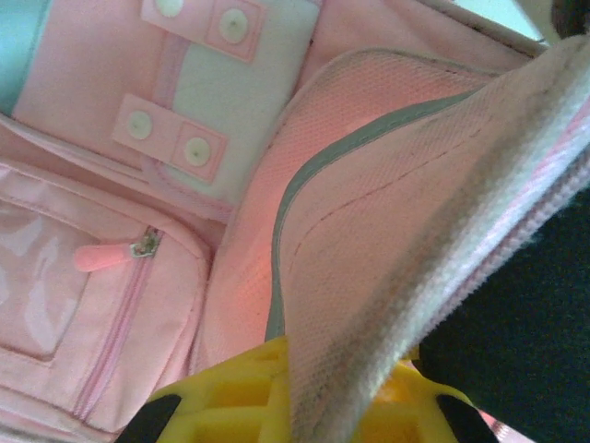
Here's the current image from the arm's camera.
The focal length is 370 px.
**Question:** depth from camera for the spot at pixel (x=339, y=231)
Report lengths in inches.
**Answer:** About 3.0 inches.

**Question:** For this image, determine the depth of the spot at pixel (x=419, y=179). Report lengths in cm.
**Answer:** About 6.6 centimetres.

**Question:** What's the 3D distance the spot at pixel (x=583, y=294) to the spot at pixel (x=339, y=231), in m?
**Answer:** About 0.043 metres.

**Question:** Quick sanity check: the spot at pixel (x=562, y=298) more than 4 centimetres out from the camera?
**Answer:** Yes.

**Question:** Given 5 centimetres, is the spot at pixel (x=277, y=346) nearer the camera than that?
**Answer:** No.

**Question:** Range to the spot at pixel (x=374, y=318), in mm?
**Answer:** About 54 millimetres.

